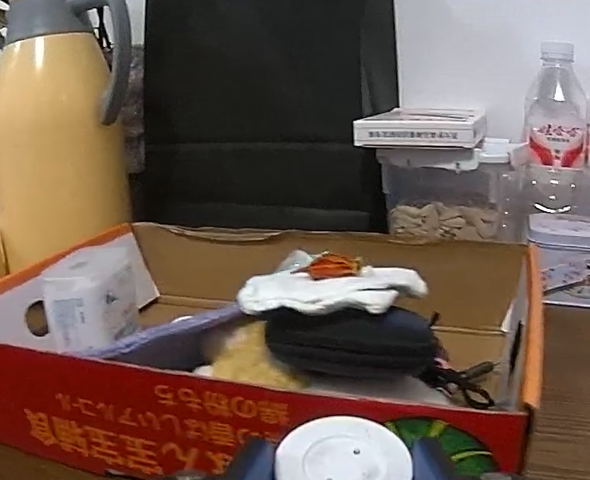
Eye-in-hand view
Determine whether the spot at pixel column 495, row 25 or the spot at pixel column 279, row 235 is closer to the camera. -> the spot at pixel column 279, row 235
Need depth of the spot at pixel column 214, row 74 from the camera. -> 23.1 inches
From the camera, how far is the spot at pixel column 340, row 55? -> 20.4 inches
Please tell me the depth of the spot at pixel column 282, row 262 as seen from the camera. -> 18.0 inches
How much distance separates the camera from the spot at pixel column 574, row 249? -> 17.7 inches
